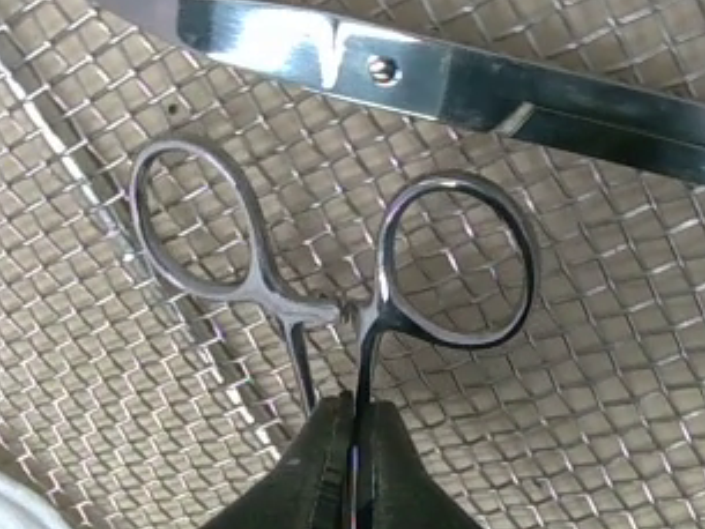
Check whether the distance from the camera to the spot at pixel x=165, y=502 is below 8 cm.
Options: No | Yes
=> No
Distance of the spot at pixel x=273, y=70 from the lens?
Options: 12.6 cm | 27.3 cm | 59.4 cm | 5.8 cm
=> 12.6 cm
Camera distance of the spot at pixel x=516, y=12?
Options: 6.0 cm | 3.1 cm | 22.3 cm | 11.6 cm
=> 11.6 cm
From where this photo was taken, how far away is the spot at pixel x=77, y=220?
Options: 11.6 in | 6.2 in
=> 6.2 in
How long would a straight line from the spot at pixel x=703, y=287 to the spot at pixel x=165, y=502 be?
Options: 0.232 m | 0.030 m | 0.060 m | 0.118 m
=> 0.118 m
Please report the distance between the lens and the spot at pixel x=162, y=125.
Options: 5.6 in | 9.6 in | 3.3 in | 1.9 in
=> 5.6 in
